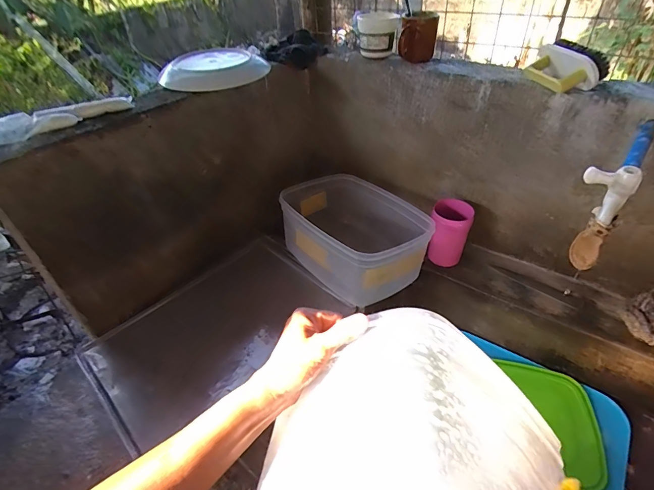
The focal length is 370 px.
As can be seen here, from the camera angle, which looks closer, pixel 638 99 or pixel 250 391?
pixel 250 391

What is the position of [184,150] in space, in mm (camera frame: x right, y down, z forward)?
(-284, -188, 736)

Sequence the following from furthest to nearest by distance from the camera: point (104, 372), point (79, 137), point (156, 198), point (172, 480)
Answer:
1. point (156, 198)
2. point (104, 372)
3. point (79, 137)
4. point (172, 480)

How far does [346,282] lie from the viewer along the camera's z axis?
73.9cm

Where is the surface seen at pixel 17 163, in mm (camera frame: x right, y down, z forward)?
(-428, -113, 510)

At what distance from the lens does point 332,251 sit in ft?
2.43

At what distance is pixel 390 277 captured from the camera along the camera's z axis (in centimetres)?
73.7

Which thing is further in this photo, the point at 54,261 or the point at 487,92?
the point at 487,92

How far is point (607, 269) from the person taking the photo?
2.440 ft

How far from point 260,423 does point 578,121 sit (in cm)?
70.0

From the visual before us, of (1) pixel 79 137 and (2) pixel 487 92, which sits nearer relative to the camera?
(1) pixel 79 137

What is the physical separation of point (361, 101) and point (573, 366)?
2.442 ft

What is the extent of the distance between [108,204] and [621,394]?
41.23 inches

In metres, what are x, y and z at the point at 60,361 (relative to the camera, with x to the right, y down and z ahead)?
(-1.114, 0.487, 1.541)

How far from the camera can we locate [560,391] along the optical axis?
72.0cm

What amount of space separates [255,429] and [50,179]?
494 mm

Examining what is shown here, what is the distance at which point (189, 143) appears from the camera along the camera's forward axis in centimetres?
73.8

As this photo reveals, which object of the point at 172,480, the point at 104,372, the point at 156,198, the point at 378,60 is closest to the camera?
the point at 172,480

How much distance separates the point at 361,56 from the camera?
833 mm

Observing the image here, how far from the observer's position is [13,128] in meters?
0.53

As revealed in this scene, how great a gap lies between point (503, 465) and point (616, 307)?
62.7 centimetres

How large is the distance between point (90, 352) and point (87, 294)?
115 millimetres

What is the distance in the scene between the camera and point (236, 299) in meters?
0.84
